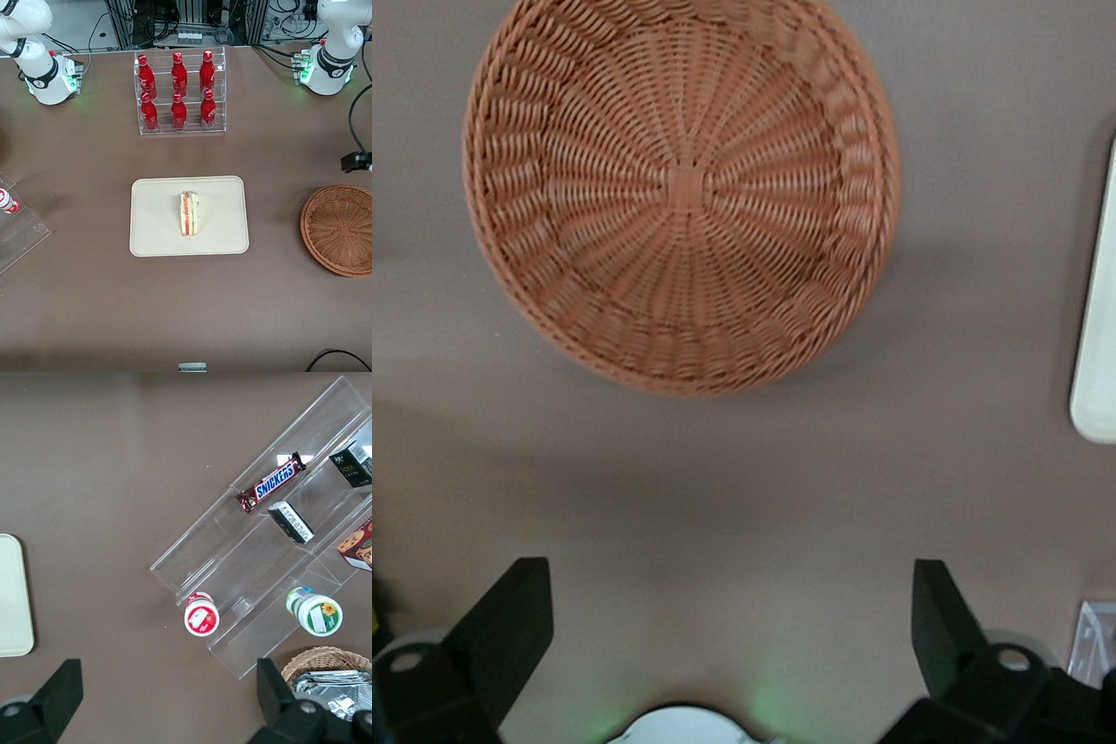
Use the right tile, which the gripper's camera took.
[request] 20 centimetres forward along the gripper axis — would that still leave it short of the basket near (681, 182)?
[reply] yes
[request] The basket near (681, 182) — how much sideways and how much up or down to line up, in cm?
[reply] left: 6.1 centimetres / up: 14.2 centimetres
